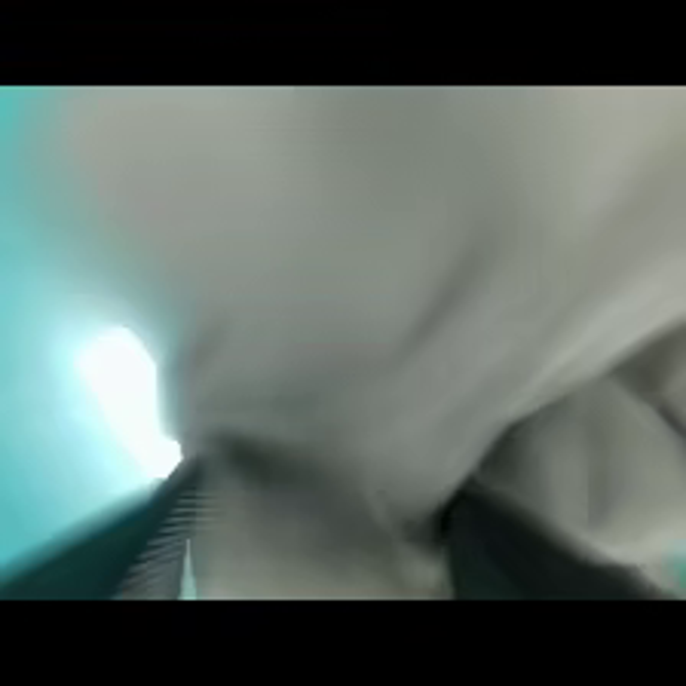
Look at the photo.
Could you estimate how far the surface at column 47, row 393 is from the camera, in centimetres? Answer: 25.7 centimetres or so.
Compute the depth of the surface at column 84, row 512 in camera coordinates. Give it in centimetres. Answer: Depth: 26.4 centimetres.
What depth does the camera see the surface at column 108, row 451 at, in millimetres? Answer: The surface at column 108, row 451 sits about 262 millimetres away.
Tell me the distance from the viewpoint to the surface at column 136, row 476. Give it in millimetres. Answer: Close to 263 millimetres.
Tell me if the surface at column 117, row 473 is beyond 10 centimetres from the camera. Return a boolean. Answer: true
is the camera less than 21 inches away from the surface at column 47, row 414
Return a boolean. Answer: true
